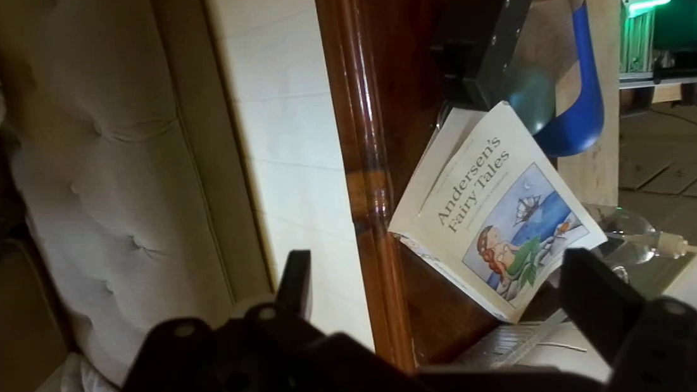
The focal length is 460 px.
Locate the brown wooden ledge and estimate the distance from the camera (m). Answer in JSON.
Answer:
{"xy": [405, 51], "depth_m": 0.343}

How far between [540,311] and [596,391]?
0.413 m

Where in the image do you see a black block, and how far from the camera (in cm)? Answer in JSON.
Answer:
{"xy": [482, 39], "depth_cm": 32.3}

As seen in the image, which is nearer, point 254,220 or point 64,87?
point 64,87

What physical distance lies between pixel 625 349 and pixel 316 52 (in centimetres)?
43.0

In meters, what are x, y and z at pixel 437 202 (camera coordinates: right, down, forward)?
(0.068, 0.005, 0.352)

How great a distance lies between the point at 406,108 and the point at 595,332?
242 mm

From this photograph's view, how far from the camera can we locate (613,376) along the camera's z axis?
85mm

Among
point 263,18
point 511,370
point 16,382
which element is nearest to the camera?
point 511,370

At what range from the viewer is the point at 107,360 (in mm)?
760

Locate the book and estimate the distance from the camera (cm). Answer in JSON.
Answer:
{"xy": [501, 209], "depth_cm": 39.2}

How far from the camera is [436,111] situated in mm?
371

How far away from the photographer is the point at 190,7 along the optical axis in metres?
0.573

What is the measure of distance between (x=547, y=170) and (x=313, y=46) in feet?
0.845

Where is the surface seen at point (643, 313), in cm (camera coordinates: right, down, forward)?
(7.4, 2.9, 11.5)

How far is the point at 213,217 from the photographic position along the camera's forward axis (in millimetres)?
633

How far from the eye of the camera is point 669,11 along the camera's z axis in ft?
3.668

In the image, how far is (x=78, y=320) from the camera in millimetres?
768

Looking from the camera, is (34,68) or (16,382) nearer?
(34,68)

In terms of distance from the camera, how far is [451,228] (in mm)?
367

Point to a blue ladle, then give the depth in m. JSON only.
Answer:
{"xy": [579, 114], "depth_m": 0.425}
